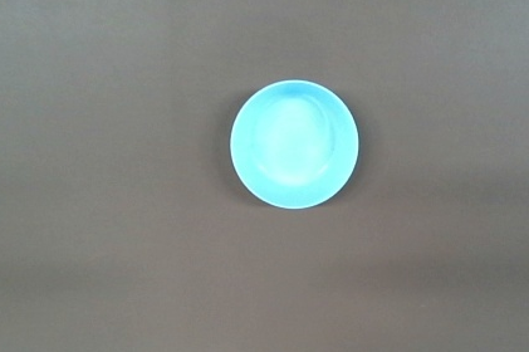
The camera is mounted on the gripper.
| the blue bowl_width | 12 cm |
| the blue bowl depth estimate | 50 cm |
